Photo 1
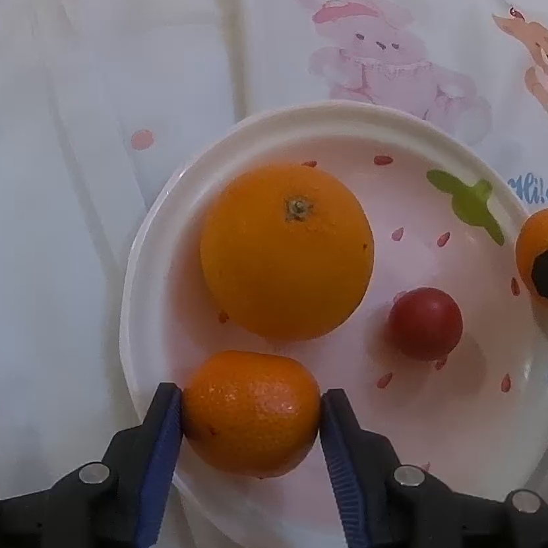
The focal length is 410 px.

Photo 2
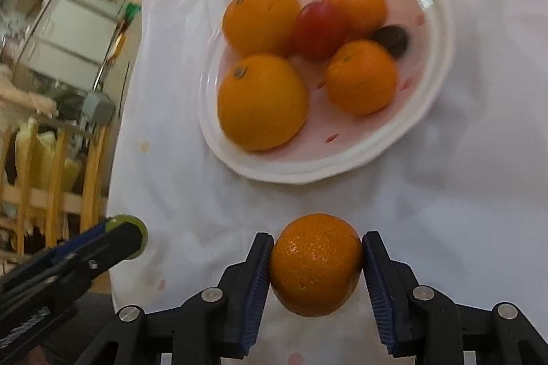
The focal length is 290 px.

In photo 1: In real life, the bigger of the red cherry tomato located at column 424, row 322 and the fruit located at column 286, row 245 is the fruit.
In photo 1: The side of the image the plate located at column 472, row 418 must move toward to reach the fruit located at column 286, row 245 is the left.
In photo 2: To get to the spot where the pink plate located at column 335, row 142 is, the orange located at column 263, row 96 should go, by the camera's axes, 4.1 cm to the right, 2.5 cm down and 1.9 cm forward.
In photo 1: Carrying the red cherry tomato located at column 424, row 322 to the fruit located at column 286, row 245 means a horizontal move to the left in the frame.
